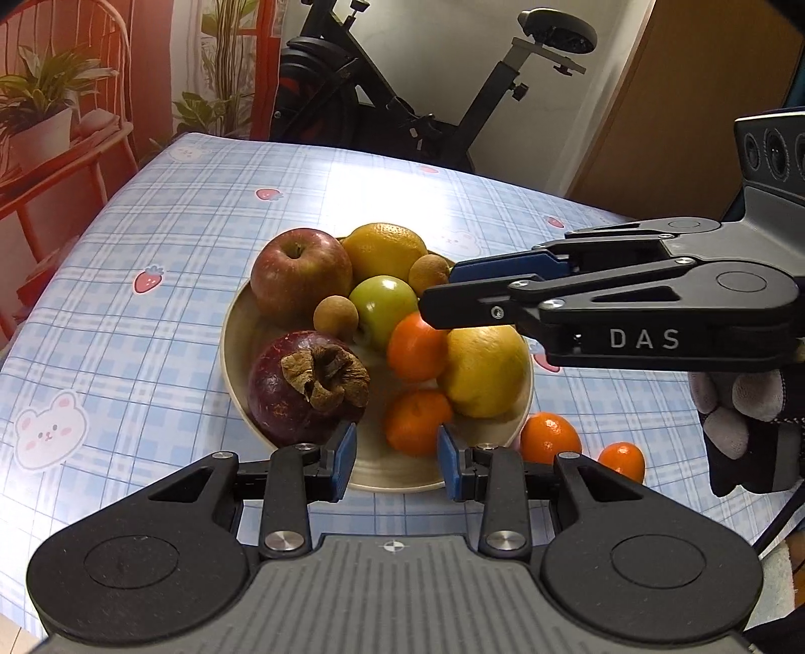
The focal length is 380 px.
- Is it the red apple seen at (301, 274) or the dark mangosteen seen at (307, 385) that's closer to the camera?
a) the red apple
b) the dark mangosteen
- b
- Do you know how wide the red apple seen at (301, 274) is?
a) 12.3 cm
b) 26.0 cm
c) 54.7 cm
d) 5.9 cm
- d
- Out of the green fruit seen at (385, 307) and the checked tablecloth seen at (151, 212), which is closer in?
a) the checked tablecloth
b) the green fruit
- b
